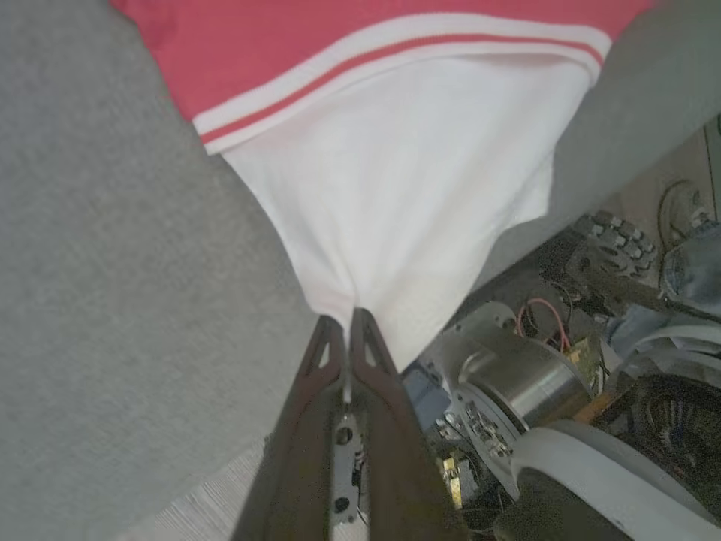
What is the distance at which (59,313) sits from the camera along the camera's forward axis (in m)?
0.148

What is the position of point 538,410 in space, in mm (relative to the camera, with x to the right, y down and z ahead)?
(208, 164, 426)

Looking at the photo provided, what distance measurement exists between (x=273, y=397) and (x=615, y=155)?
0.282m

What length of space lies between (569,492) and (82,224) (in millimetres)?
346

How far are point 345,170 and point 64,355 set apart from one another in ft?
0.484

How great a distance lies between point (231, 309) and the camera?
17.7 centimetres

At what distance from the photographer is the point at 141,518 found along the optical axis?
191 millimetres

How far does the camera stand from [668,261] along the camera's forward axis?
2.868ft

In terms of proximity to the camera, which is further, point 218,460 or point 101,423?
point 218,460

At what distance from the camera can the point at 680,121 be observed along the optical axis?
28.5 centimetres

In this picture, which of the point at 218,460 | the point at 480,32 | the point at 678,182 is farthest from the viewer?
the point at 678,182

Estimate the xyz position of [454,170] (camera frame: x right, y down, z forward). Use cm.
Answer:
(3.9, -4.2, 15.7)

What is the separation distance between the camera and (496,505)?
0.640 m

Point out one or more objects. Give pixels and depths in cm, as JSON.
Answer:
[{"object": "white sleeve", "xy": [407, 195], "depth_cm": 15.1}]

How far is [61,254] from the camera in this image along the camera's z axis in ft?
0.470

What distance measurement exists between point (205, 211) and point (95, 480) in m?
0.152

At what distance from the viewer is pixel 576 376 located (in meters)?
0.446
